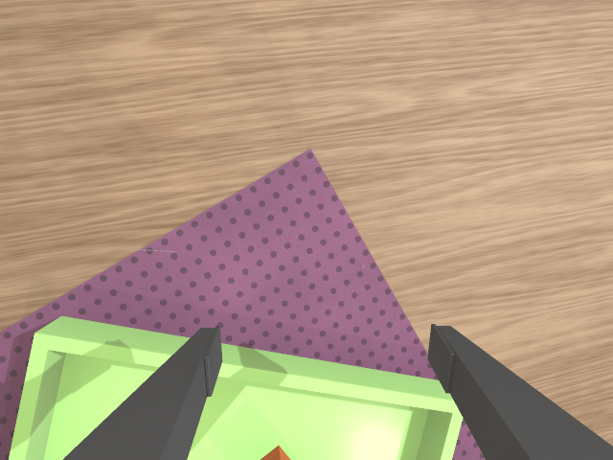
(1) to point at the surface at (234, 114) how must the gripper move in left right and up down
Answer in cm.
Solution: 4.5 left; 8.1 up
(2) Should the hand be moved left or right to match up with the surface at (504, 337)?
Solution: right
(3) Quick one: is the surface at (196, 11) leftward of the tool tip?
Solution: Yes
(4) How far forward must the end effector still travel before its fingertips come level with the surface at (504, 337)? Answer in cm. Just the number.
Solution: 9.5
